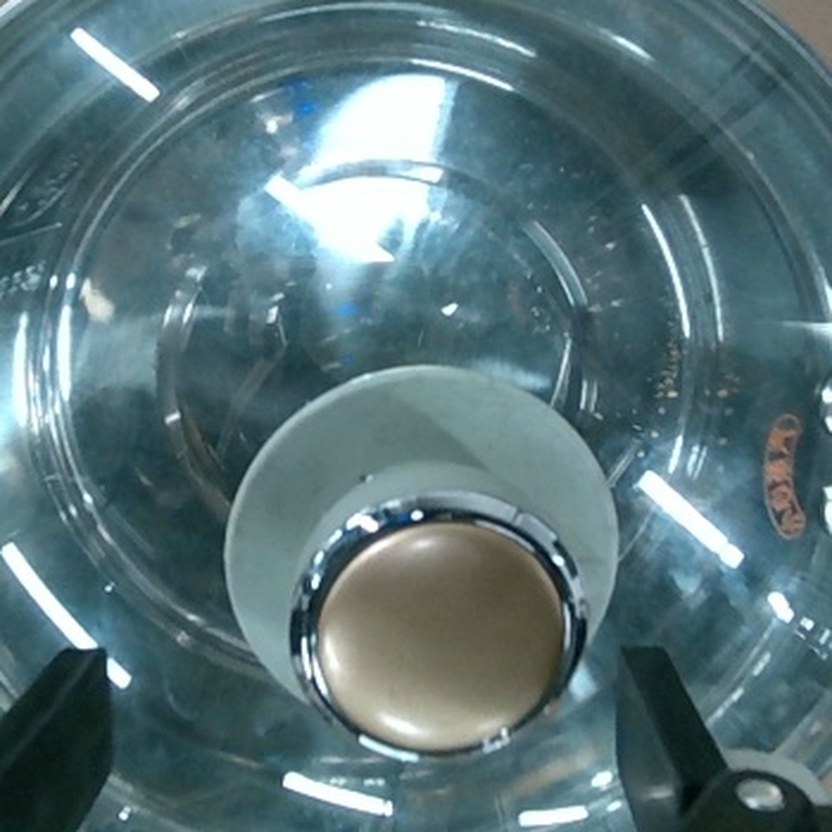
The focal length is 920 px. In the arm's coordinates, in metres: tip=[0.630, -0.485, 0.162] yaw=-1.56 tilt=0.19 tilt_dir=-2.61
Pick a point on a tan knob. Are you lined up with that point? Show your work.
Tan knob: pixel (440, 628)
Where the gripper would land: (348, 382)
Gap right in the image ≈ 0.010 m
Gap up in the image ≈ 0.027 m, after correcting for the viewing angle (in raw pixels, the point is below the landing spot)
Image right, in the arm's axes = (cos(yaw), sin(yaw)) = (cos(-1.56), sin(-1.56)) = (0.011, -1.000)
Image up, in the arm's axes = (-sin(yaw), cos(yaw)) = (1.000, 0.011)
Move = gap right × image right + gap up × image up = 0.010 × (0.011, -1.000) + 0.027 × (1.000, 0.011) = (0.027, -0.010) m
Target = tip + move = (0.630, -0.485) + (0.027, -0.010) = (0.657, -0.495) m
Distance to move = √(0.027² + (-0.010)²) = 0.029 m
Lined up (within 0.02 m)? 0.029 ≥ 0.02, so no
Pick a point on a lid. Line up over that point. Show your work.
Lid: pixel (303, 141)
Where the gripper would land: (348, 382)
Gap right in the image ≈ -0.009 m
Gap up in the image ≈ 0.089 m
Image right, in the arm's axes = (cos(yaw), sin(yaw)) = (cos(-1.56), sin(-1.56)) = (0.011, -1.000)
Image up, in the arm's axes = (-sin(yaw), cos(yaw)) = (1.000, 0.011)
Move = gap right × image right + gap up × image up = -0.009 × (0.011, -1.000) + 0.089 × (1.000, 0.011) = (0.089, 0.010) m
Target = tip + move = (0.630, -0.485) + (0.089, 0.010) = (0.719, -0.475) m
Distance to move = √(0.089² + 0.010²) = 0.090 m
Lined up before the move (within 0.02 m)? 0.090 ≥ 0.02, so no
